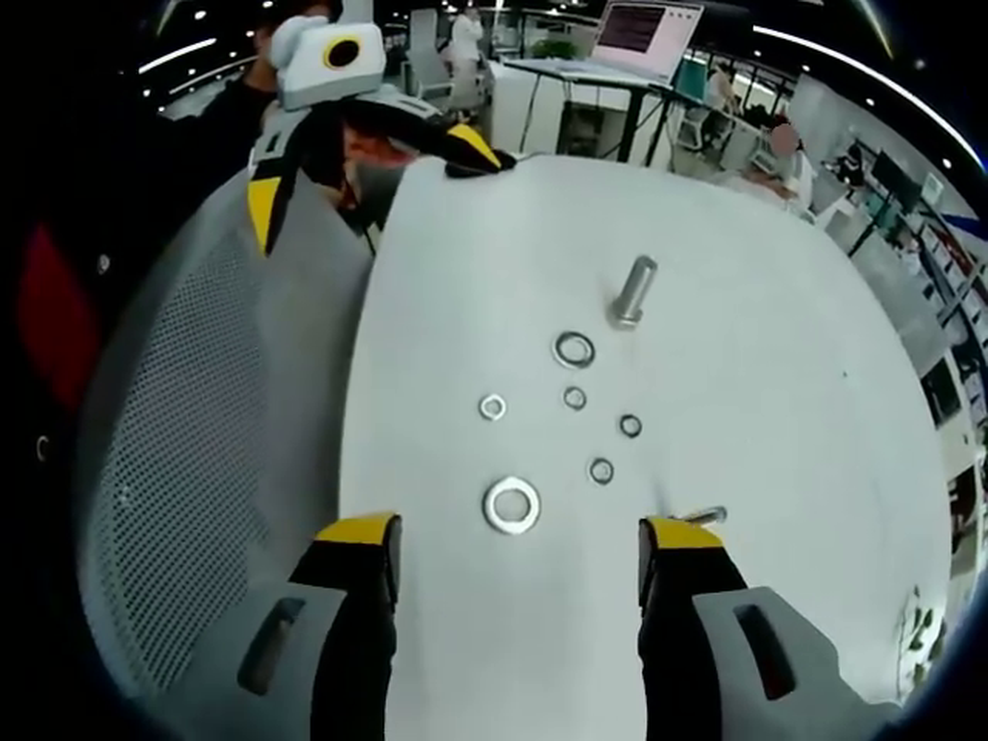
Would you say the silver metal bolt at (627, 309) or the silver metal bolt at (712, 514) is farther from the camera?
silver metal bolt at (627, 309)

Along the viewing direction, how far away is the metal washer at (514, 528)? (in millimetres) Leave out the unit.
186

